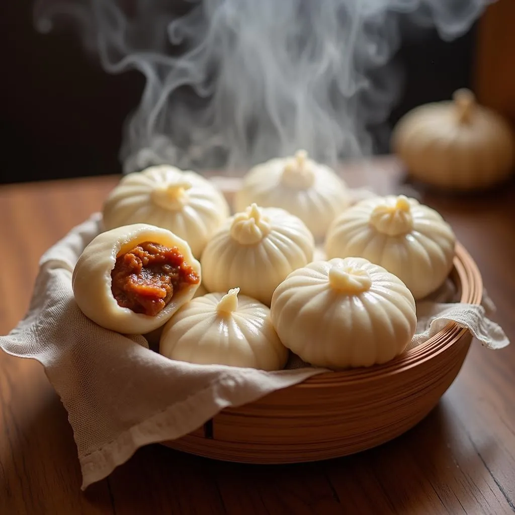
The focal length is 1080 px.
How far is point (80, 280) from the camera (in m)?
0.571
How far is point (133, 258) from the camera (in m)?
0.578
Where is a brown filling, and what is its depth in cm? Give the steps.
Pixel: (150, 277)
Edges: (111, 291), (188, 264)
Apparent size = √((188 - 111)² + (291 - 264)²) = 82 px
Physical size ≈ 4.3 cm
Distance from the camera = focal length · physical size / apparent size = 1080 · 4.3 / 82 = 56.6 cm
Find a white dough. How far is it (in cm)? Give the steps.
Pixel: (344, 313)
Edges: (271, 308), (416, 319)
Apparent size = √((416 - 271)² + (319 - 308)²) = 145 px
Physical size ≈ 7.5 cm
Distance from the camera = focal length · physical size / apparent size = 1080 · 7.5 / 145 = 55.9 cm
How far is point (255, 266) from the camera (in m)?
0.608
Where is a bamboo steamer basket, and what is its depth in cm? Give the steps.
Pixel: (343, 401)
Edges: (165, 445), (469, 339)
Apparent size = √((469 - 165)² + (445 - 339)²) = 322 px
Physical size ≈ 16.5 cm
Distance from the camera = focal length · physical size / apparent size = 1080 · 16.5 / 322 = 55.3 cm
